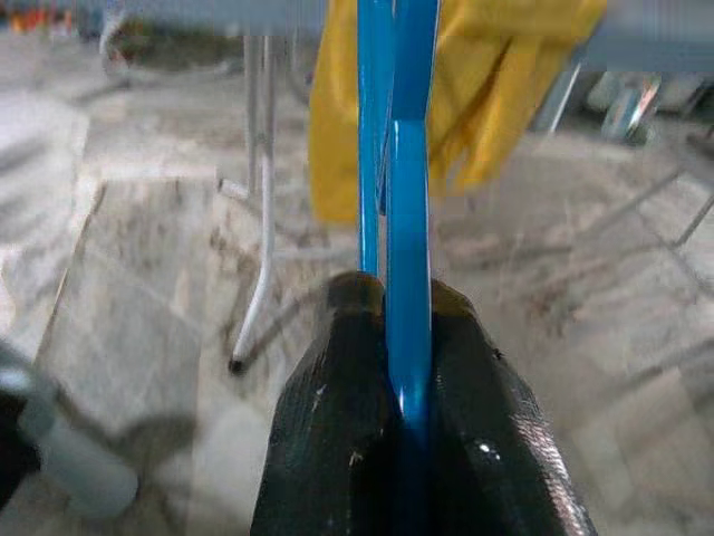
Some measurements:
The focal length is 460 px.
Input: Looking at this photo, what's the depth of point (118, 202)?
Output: 115.1 centimetres
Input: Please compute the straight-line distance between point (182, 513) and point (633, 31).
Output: 89.0 centimetres
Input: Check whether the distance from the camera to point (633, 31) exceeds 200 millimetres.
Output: Yep
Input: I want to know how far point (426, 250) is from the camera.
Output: 6.9 centimetres
